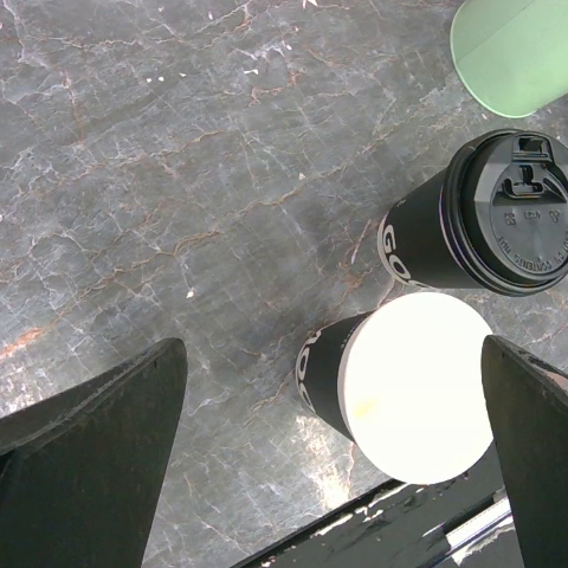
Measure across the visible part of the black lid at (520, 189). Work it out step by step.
Actual span ≈ 8.1 cm
Edge pixels: (509, 135), (542, 288)
Span in pixels = √((542 - 509)² + (288 - 135)²) = 157 px
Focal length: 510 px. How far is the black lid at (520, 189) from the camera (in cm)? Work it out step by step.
Depth = focal length · actual span / span in pixels = 510 · 8.1 / 157 = 26.3 cm
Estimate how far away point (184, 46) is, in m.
0.318
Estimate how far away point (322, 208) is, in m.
0.345
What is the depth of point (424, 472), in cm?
23.2
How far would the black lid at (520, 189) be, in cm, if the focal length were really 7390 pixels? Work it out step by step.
Depth = focal length · actual span / span in pixels = 7390 · 8.1 / 157 = 381.3 cm
